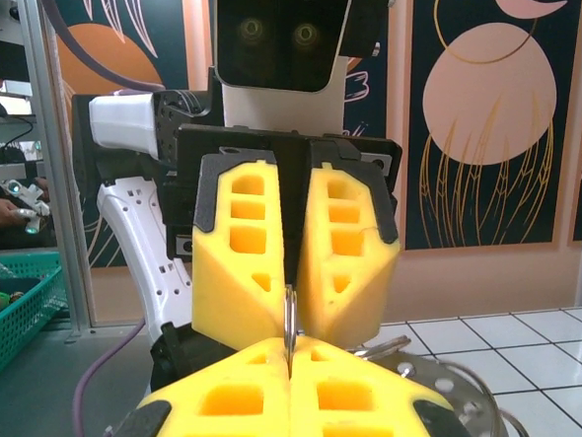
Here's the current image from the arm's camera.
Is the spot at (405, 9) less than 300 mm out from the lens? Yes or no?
No.

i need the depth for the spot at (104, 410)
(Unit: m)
About 0.503 m from the camera.

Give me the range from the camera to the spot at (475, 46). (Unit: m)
It's about 0.700 m away.

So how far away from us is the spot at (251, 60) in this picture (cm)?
14.2 cm.

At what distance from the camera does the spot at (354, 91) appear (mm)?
Around 696 mm.

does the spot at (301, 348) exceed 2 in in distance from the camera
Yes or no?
Yes.

